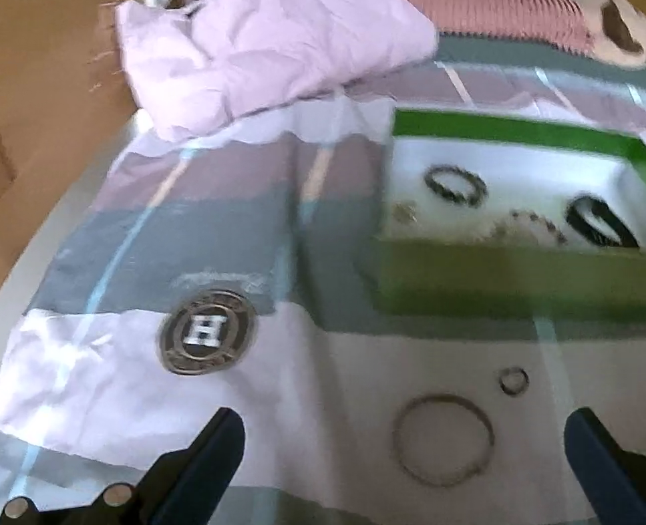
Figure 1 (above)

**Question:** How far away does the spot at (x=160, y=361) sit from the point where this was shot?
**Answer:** 28.7 centimeters

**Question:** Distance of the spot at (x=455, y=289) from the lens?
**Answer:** 26.6 centimeters

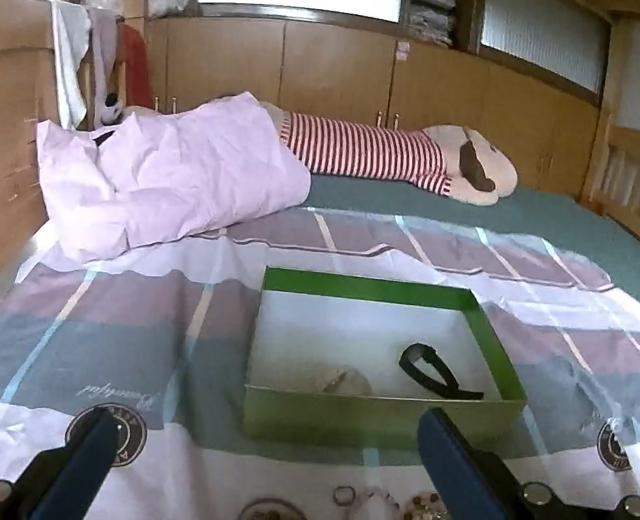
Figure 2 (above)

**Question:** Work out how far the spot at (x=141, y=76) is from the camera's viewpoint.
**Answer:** 107.7 centimeters

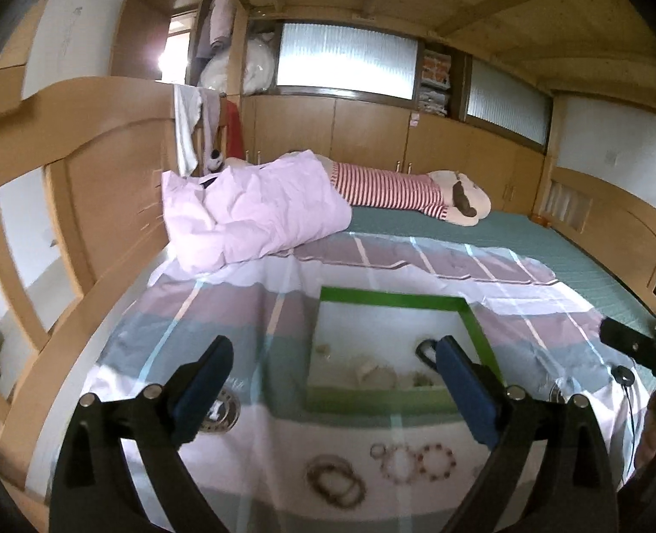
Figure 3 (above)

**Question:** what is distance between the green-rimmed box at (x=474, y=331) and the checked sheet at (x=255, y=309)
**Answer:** 39.8 centimeters

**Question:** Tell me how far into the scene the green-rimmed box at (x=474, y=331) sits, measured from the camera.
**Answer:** 39.5 centimeters

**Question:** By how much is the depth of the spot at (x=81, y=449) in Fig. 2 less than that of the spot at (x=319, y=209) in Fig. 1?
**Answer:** 31.7 centimeters

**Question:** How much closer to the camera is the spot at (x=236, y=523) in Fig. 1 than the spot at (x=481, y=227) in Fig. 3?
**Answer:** 84.3 centimeters

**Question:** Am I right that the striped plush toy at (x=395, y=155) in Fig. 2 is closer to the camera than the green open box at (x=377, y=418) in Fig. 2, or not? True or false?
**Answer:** false

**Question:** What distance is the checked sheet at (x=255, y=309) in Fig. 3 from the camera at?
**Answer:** 47.8 centimeters

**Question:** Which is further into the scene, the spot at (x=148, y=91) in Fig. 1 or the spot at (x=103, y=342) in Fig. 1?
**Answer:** the spot at (x=148, y=91) in Fig. 1

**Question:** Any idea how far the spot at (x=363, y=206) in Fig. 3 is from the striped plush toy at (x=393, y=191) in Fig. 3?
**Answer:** 14.7 centimeters

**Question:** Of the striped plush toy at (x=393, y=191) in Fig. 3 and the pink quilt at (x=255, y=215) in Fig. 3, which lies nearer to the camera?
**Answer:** the pink quilt

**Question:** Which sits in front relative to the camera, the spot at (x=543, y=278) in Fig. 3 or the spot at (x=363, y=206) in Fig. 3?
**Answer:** the spot at (x=543, y=278) in Fig. 3

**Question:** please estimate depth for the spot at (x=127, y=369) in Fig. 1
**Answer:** 28.4 centimeters

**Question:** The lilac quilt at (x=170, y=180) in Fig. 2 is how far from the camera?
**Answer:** 66.0 centimeters

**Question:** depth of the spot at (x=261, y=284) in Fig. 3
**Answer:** 54.6 centimeters

